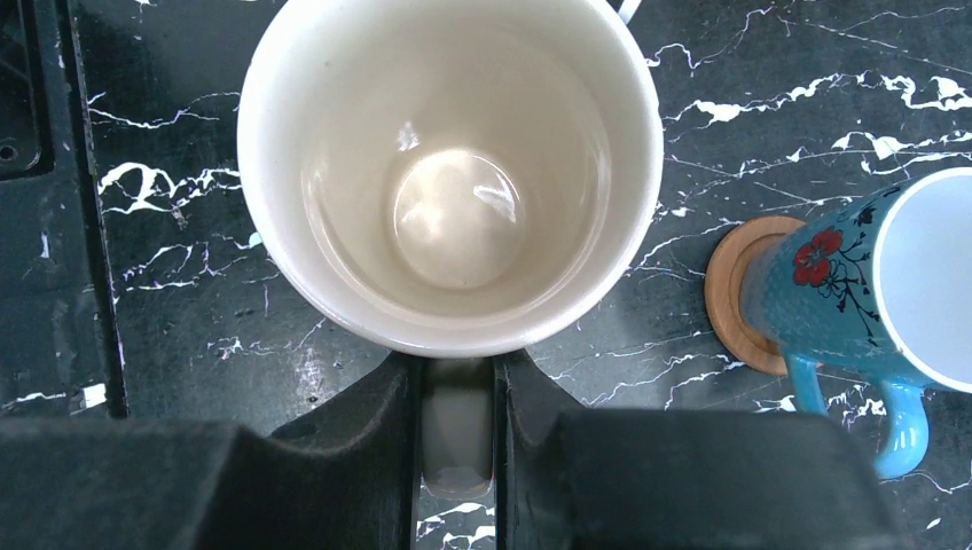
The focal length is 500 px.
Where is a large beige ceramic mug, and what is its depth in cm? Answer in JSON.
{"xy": [454, 171], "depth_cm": 15.4}
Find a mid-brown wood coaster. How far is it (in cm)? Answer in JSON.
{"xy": [734, 287], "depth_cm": 27.4}
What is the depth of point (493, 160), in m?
0.15
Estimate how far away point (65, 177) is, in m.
0.25
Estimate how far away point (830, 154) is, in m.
0.30
